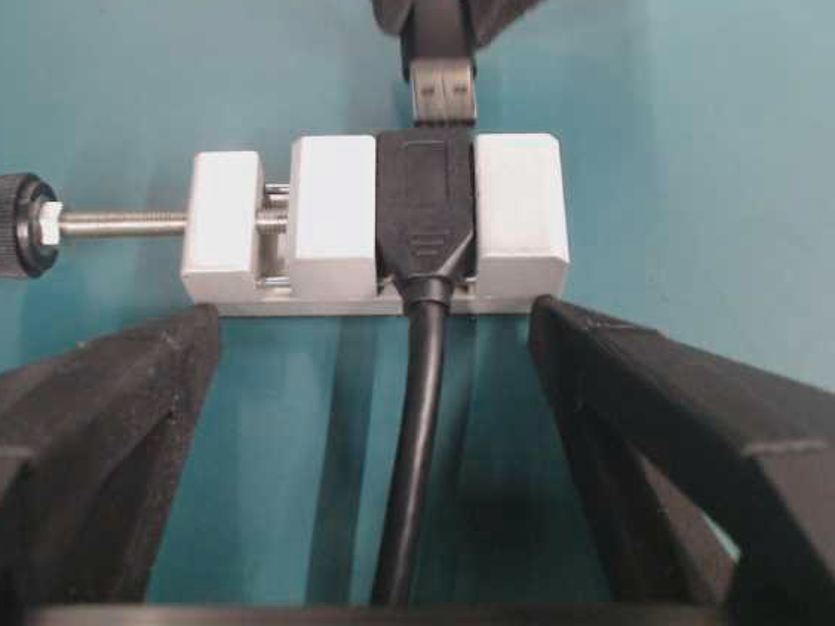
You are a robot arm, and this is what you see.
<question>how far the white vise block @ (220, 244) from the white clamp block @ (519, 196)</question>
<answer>About 5 cm.</answer>
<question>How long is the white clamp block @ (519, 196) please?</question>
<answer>About 3 cm.</answer>
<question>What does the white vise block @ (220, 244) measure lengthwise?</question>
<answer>About 3 cm.</answer>
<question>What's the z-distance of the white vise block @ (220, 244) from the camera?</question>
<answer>About 16 cm.</answer>
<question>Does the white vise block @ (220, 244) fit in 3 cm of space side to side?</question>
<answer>Yes.</answer>
